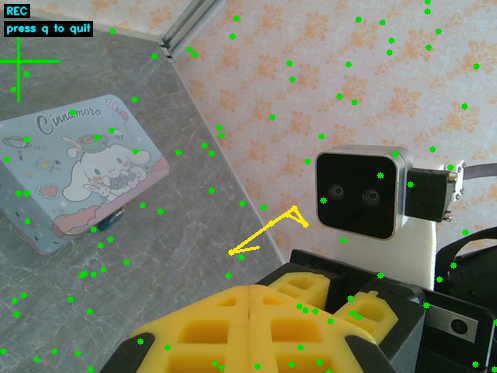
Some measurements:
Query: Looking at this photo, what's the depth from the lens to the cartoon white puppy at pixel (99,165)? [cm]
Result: 34.4 cm
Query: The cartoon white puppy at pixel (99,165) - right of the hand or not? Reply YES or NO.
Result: NO
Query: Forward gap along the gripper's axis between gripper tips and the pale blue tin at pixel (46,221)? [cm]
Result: 17.3 cm
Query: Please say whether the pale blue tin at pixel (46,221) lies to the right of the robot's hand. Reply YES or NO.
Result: NO
